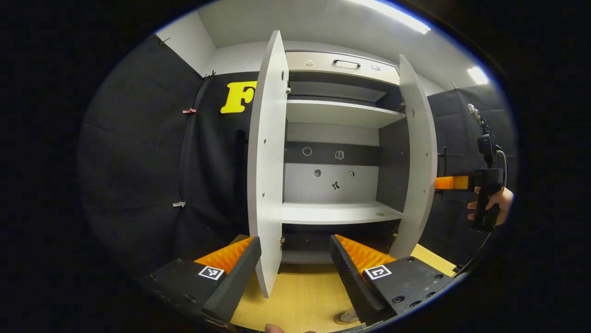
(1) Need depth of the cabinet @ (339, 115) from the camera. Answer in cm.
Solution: Around 59.3 cm
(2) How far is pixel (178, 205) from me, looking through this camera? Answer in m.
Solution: Around 0.730 m
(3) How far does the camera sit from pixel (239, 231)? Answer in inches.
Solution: Around 36.7 in
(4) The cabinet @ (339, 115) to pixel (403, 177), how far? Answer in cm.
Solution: Around 40.5 cm
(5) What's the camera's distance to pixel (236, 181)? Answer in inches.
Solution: Around 36.4 in
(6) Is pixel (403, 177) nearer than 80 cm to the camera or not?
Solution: Yes
